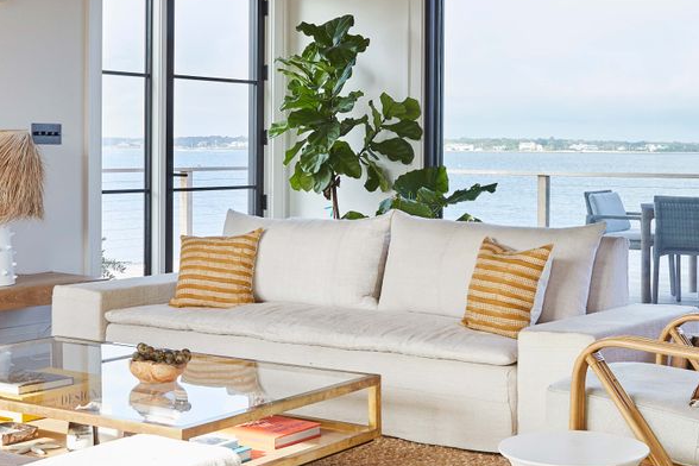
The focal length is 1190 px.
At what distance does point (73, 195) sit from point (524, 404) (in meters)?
3.06

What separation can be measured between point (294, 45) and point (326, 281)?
2.98m

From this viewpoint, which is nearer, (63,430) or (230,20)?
(63,430)

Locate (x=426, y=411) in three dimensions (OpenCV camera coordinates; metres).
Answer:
(0.28, 0.65, 4.41)

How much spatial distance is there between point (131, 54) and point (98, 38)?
0.39 meters

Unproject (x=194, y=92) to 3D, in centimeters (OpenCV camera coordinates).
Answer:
(-92, -84, 715)

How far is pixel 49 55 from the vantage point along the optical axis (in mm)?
6087

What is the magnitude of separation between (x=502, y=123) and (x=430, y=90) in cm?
53

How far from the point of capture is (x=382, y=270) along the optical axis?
5.18 metres

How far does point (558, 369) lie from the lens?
157 inches

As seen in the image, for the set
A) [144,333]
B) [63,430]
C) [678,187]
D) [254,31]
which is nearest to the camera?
[63,430]

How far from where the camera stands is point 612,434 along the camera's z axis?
303cm

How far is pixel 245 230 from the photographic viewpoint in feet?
18.4

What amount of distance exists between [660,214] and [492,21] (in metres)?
1.58

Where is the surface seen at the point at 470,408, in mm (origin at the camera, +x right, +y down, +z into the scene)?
(435, 626, 4298)

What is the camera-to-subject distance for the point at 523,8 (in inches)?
274

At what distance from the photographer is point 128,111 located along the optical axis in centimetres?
673

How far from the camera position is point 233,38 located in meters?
7.46

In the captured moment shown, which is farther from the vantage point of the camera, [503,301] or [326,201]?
[326,201]

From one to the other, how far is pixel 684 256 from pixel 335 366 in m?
2.68

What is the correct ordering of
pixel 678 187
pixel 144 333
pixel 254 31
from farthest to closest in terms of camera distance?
pixel 254 31
pixel 678 187
pixel 144 333

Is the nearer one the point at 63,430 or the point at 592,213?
the point at 63,430

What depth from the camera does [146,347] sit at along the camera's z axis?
3926 mm
